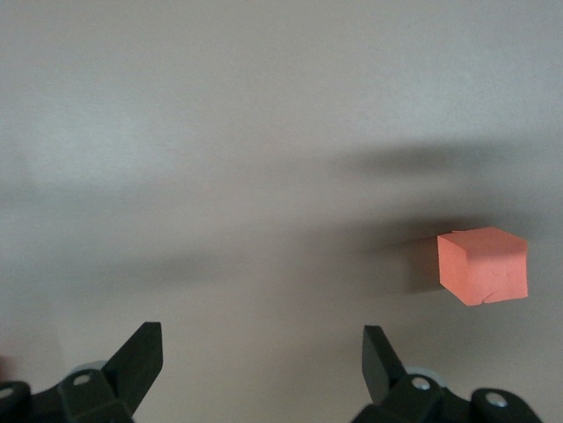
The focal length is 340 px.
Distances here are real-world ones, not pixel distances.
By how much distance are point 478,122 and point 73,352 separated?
20.81 inches

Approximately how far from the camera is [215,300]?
0.392m

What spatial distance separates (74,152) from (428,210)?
1.269 ft

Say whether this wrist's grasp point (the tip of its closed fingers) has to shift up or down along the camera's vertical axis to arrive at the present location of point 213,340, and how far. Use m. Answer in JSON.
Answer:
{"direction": "down", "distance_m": 0.086}

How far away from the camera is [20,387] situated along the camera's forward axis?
99mm

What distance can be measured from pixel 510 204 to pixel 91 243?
18.42 inches

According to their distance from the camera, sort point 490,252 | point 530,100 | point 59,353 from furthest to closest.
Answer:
point 59,353, point 530,100, point 490,252

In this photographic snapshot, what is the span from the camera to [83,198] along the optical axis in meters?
0.369

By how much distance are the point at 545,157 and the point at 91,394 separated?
444 millimetres

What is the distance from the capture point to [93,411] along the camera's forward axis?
0.085 m

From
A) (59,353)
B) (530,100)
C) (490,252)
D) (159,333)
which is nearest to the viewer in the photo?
(159,333)

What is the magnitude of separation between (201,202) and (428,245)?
257mm

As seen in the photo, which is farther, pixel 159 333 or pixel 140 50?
pixel 140 50

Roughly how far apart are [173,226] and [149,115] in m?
0.120

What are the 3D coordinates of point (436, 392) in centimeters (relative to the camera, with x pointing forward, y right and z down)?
(10.1, 4.6, 5.3)

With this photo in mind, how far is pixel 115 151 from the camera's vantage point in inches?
14.14

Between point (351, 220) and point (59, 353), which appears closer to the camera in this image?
point (351, 220)

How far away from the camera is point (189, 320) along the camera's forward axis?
1.302 ft

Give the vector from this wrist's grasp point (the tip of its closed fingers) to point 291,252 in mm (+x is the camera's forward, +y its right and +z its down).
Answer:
(217, 18, -21)

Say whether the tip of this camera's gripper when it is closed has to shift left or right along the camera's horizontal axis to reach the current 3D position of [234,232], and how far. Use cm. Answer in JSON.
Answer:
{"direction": "left", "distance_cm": 4.5}

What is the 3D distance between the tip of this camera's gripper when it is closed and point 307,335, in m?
0.253

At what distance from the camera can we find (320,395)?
16.42 inches

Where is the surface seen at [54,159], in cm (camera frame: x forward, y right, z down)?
(36.1, -24.6, -6.0)

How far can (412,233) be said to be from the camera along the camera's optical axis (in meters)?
0.378

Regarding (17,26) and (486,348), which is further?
(486,348)

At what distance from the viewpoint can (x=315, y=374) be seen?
0.412 m

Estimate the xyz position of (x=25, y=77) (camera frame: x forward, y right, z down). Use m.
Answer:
(0.344, -0.264, -0.140)
